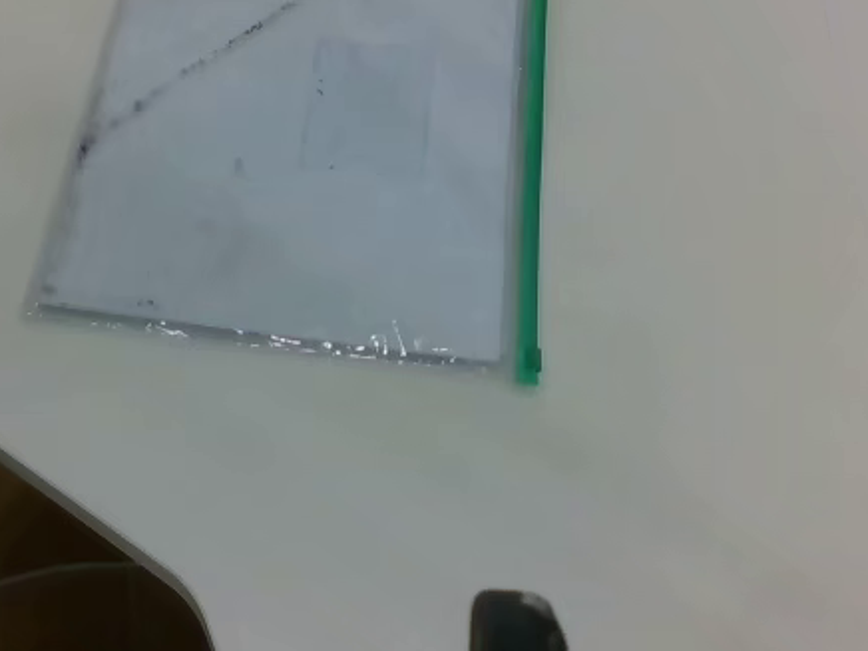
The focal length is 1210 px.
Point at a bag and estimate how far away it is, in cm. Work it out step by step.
Location: (295, 118)
Edge pixels: (96, 77), (540, 140)
Apparent size = √((540 − 96)² + (140 − 77)²) = 448 px
Real size ≈ 23.4 cm
Depth = focal length × real size ÷ apparent size = 1210 × 23.4 ÷ 448 = 63.2 cm
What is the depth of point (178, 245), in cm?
58.3
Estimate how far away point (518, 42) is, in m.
0.663
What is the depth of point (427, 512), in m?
0.513
